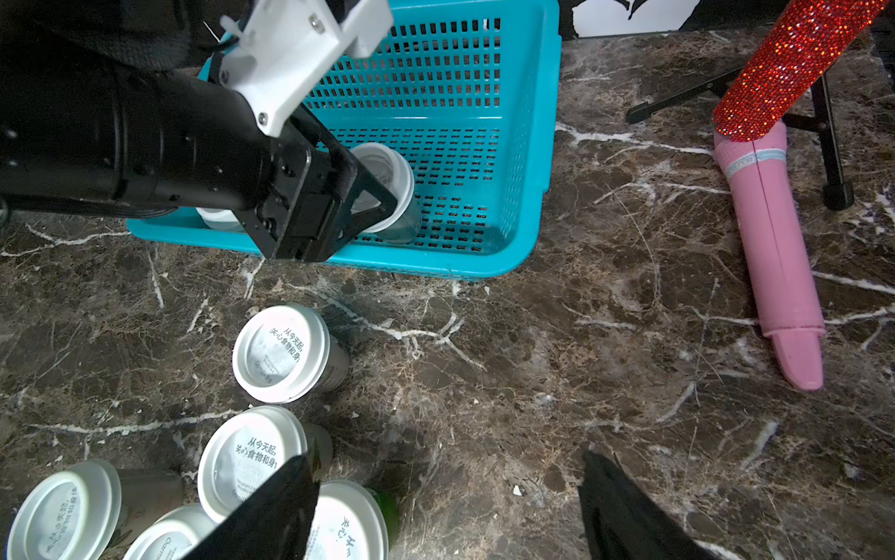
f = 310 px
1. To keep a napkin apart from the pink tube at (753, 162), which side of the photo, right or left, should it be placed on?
Left.
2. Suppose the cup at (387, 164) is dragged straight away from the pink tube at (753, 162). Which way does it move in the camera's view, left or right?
Left.
